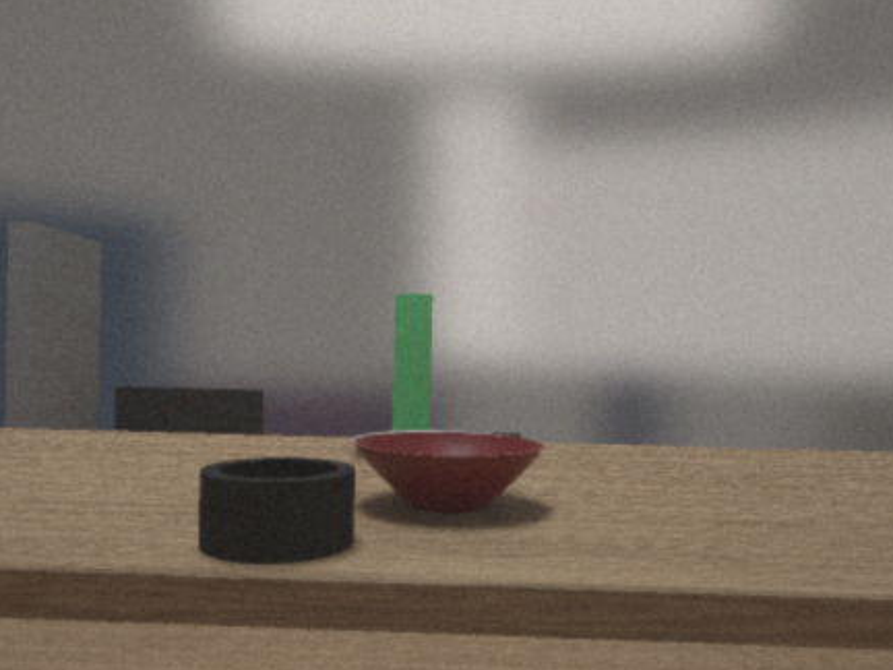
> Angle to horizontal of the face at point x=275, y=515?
90 deg
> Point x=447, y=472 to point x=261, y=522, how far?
15.0 cm
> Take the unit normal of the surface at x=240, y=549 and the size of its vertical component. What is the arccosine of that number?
90 deg
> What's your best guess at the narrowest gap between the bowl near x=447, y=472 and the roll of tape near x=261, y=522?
3.8 cm
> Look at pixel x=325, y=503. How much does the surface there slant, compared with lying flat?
90 deg
